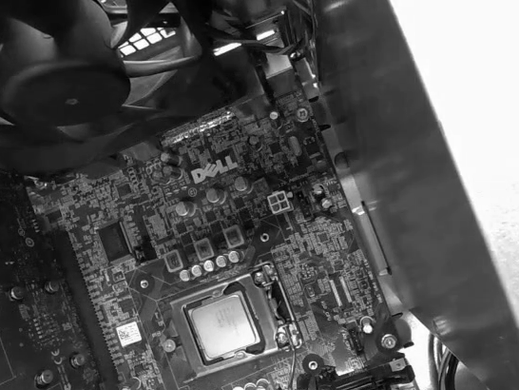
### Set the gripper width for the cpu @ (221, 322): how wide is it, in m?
0.033 m

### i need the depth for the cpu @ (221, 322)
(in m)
0.206 m

